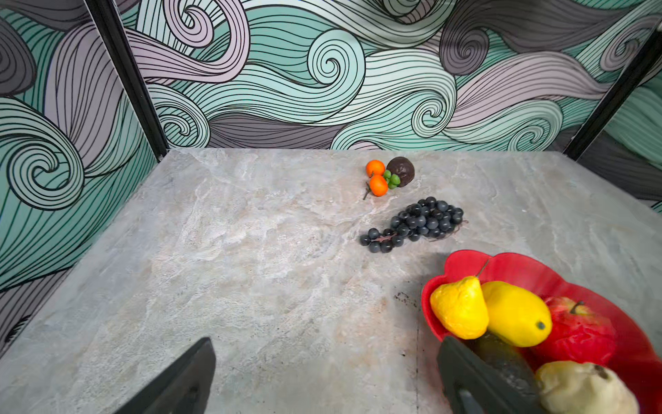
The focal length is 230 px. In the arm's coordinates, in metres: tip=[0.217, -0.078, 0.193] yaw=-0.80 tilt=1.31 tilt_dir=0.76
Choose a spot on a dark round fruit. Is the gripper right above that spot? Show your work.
Dark round fruit: at (401, 170)
Where the gripper would land: below the image
Error right in the image ≈ 0.172 m
Error up in the image ≈ 0.384 m
Image right, in the arm's axes = (cos(yaw), sin(yaw)) = (cos(-0.80), sin(-0.80)) = (0.697, -0.717)
Image up, in the arm's axes = (-sin(yaw), cos(yaw)) = (0.717, 0.697)
Move = error right * image right + error up * image up = 0.172 * (0.697, -0.717) + 0.384 * (0.717, 0.697) = (0.395, 0.144) m
New position = tip + move = (0.217, -0.078) + (0.395, 0.144) = (0.612, 0.066) m
Length of the move = sqrt(0.395^2 + 0.144^2) = 0.420 m
Lined up (within 0.02 m)? 0.420 >= 0.02, so no
